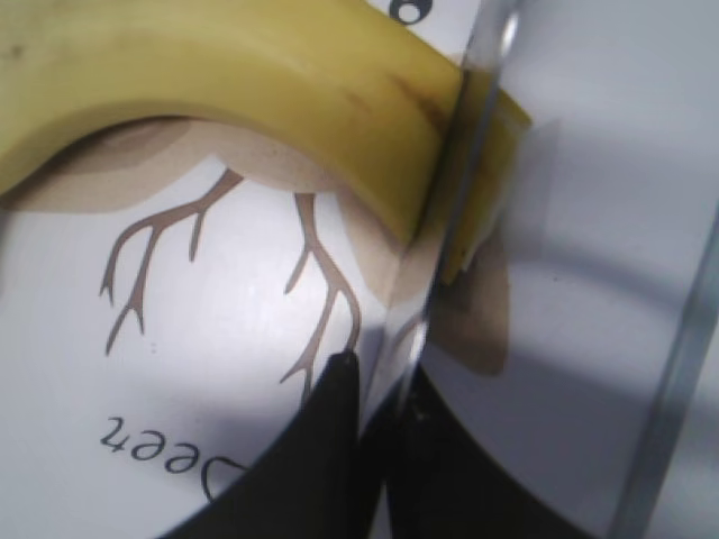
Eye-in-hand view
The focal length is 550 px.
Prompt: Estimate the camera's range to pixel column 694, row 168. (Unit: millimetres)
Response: 124 mm.

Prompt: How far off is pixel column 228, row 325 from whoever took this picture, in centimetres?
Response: 13.1 cm.

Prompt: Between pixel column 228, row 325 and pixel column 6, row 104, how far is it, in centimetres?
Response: 6.4 cm.

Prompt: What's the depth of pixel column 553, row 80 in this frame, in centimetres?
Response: 12.2 cm.

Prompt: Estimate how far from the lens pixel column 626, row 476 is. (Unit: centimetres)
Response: 12.8 cm.

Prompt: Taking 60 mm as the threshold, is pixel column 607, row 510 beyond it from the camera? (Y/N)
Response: Y.

